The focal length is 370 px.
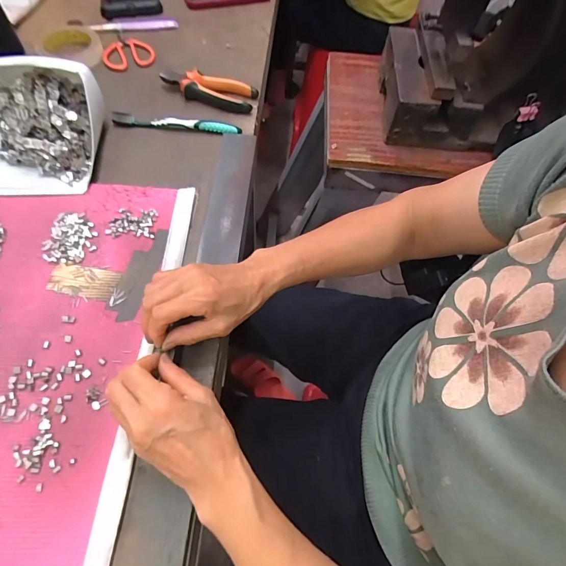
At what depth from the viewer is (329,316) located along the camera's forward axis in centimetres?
57.5

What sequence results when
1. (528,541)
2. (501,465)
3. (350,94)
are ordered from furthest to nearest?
(350,94)
(501,465)
(528,541)

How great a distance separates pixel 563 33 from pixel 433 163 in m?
0.219

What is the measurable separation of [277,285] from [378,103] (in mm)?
469

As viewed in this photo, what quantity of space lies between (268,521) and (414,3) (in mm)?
1257

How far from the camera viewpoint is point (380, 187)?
0.645 m

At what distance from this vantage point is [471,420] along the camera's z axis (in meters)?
0.267

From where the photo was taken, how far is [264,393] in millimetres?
1060

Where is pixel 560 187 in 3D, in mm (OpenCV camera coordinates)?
(190, -65, 257)

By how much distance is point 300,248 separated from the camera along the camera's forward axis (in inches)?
15.83

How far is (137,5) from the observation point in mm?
701

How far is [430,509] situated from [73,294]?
1.310ft

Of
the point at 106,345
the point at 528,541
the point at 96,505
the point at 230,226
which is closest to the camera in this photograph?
the point at 528,541

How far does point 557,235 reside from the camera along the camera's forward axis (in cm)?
24.3

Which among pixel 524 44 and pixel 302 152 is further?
pixel 302 152

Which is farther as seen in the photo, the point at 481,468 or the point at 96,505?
the point at 96,505

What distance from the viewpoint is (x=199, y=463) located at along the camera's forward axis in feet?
0.952

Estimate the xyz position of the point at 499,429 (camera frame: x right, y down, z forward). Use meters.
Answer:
(0.143, 0.097, 0.247)

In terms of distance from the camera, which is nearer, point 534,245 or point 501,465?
point 501,465

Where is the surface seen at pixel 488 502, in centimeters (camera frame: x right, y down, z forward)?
(12.7, 13.6, 23.2)

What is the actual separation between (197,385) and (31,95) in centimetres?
44.4

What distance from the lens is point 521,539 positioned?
0.676 ft

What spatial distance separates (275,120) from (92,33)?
1.046 meters
